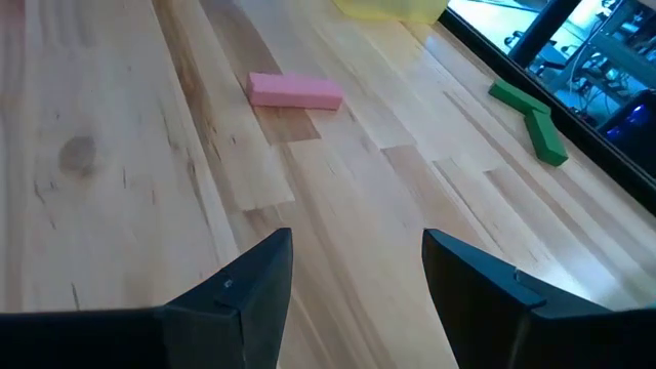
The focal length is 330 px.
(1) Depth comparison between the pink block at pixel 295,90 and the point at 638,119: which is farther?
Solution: The point at 638,119, it's more distant.
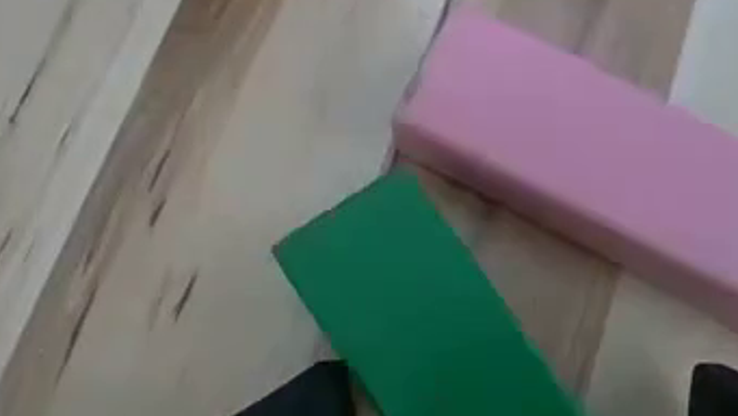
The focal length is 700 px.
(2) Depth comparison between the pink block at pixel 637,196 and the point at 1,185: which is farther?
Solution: The point at 1,185, it's more distant.
